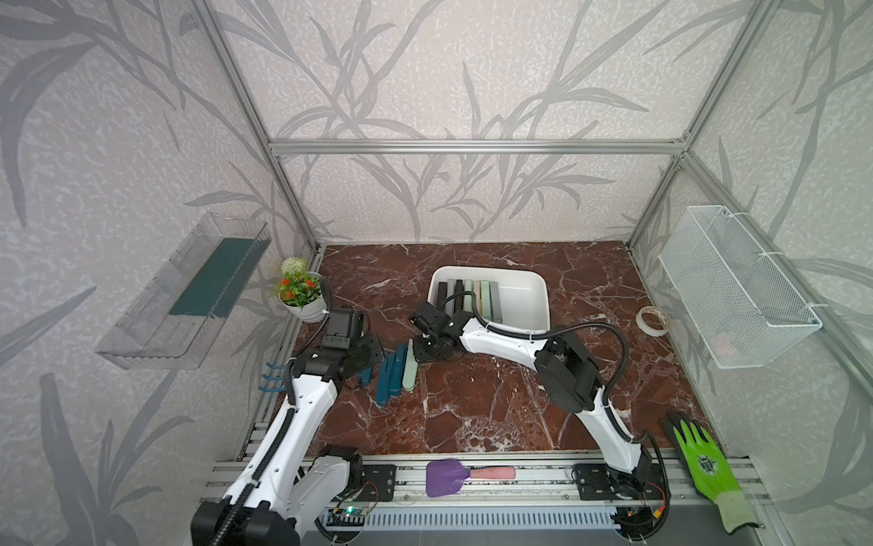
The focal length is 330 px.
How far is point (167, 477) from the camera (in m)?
0.656
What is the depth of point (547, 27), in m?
0.764
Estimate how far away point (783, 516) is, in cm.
71.0
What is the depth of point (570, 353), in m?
0.601
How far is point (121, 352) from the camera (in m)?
0.566
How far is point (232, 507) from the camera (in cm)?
38.4
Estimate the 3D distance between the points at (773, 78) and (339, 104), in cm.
100.6
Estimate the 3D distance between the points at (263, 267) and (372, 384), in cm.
46.7
